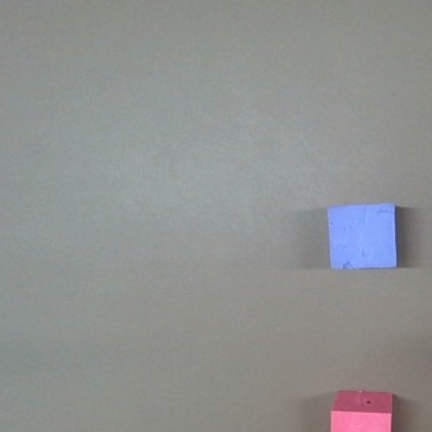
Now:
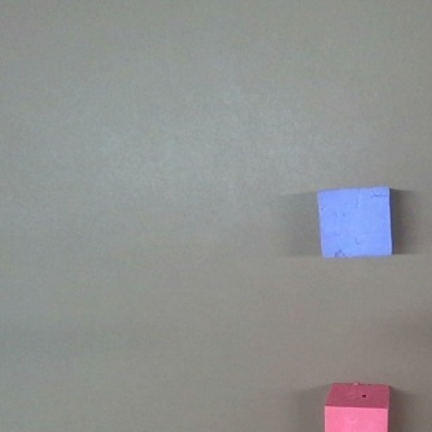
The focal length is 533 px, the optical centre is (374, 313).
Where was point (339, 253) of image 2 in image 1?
[347, 264]
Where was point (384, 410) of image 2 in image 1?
[388, 415]
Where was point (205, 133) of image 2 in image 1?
[221, 153]
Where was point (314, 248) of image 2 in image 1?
[323, 261]
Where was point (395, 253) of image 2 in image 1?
[399, 265]
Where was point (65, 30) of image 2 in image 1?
[94, 58]
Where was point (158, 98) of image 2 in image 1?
[179, 120]
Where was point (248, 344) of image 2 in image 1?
[258, 352]
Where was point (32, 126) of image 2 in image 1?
[60, 145]
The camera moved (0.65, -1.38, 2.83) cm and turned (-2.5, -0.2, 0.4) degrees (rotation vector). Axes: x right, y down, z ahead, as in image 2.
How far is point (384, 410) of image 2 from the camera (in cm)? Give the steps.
Match in image 1: (388, 415)
Lens distortion: small
With the camera's turn undone = (388, 415) rotated by (2.5, 0.2, -0.4) degrees = (390, 391)
Disparity in y = 391 − 410 = -19 px
Pixels from centre = 391 − 313 = 78 px
Depth = (focal length × move down − pixels from centre × move ahead) / disparity = (533 × (-1.38) − 78 × 2.83) / (-19) = (-735.54 − 220.74) / (-19) = -956.28 / (-19) = 50.3 cm
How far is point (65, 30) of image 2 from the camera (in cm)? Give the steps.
Match in image 1: (94, 58)
Lens distortion: too large to triangulate
Estimated depth ≈ 49.0 cm
